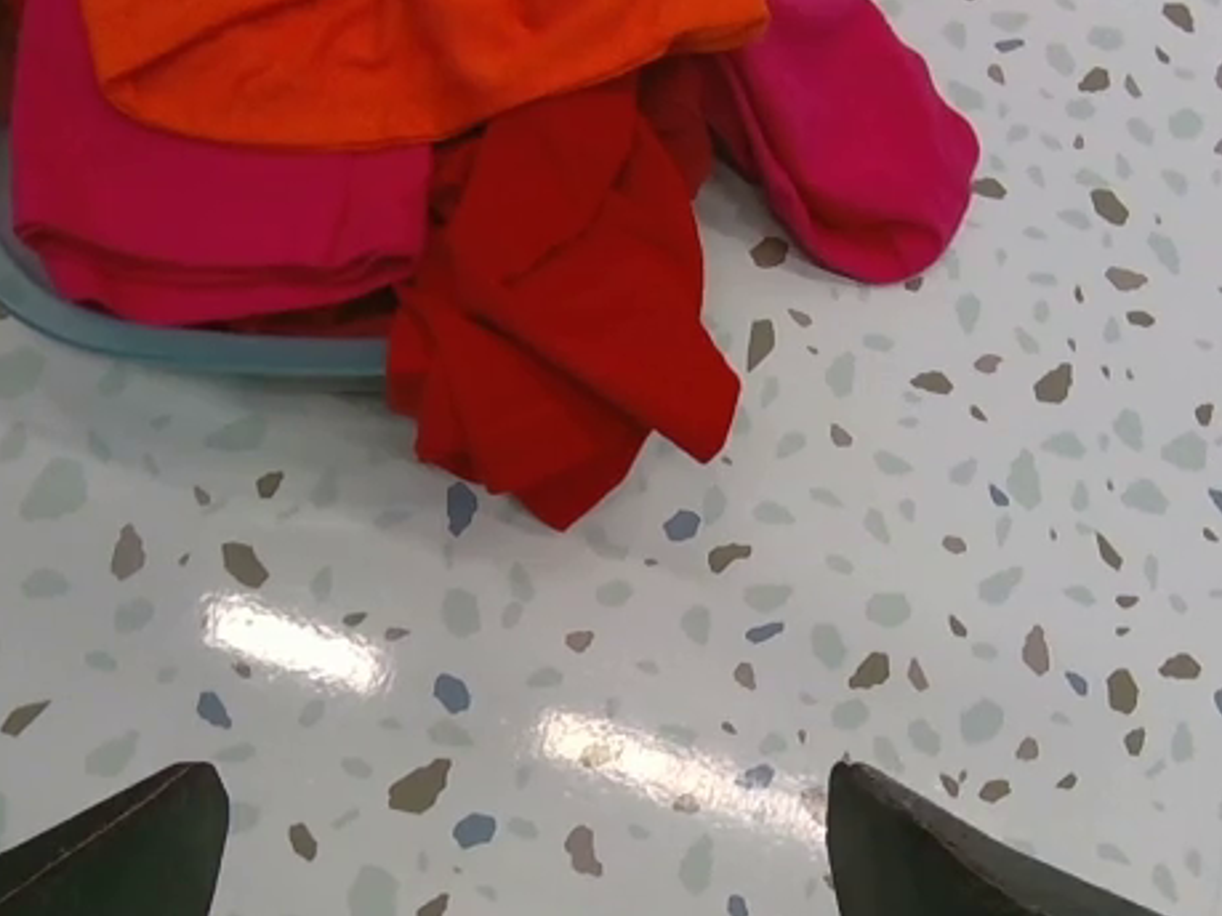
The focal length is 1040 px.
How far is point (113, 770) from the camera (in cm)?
36.7
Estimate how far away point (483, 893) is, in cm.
37.5
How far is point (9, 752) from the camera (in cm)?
36.3
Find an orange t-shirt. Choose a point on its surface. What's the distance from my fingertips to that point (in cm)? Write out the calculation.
Where the fingertips would meet: pixel (521, 787), depth ≈ 14.8 cm
Orange t-shirt: pixel (323, 59), depth ≈ 36.9 cm
Ahead = object depth − fingertip depth = 36.9 − 14.8 = 22.1 cm
Right of the fingertips ≈ -8.4 cm
Down from the fingertips ≈ -22.4 cm
Straight-line distance = √(ahead² + right² + down²) = √(22.1² + (-8.4)² + (-22.4)²) = 32.6 cm
